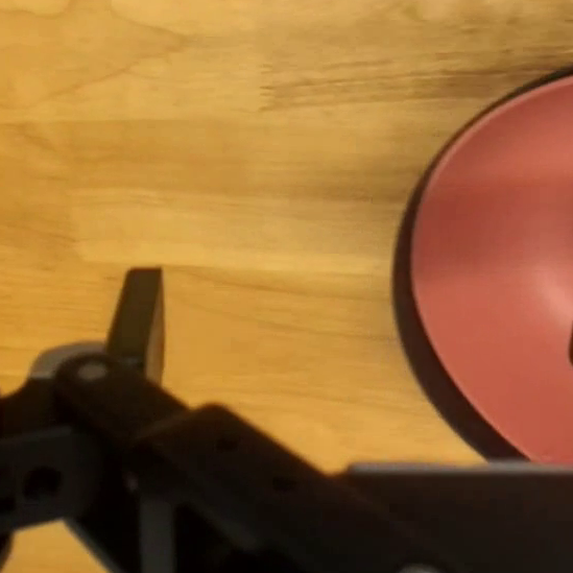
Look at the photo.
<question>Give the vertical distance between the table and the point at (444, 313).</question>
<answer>Its height is 4.1 cm.</answer>
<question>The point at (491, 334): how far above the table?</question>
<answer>Its height is 3.1 cm.</answer>
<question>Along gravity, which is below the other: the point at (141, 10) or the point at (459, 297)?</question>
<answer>It's the point at (141, 10).</answer>
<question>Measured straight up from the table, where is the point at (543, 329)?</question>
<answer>It's 1.8 cm up.</answer>
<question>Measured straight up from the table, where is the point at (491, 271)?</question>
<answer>Its height is 1.8 cm.</answer>
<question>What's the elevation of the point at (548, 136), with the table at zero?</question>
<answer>It's 1.6 cm up.</answer>
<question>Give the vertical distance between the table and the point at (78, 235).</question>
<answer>It's 0.0 cm up.</answer>
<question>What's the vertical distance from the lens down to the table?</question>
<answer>It's 35.1 cm up.</answer>
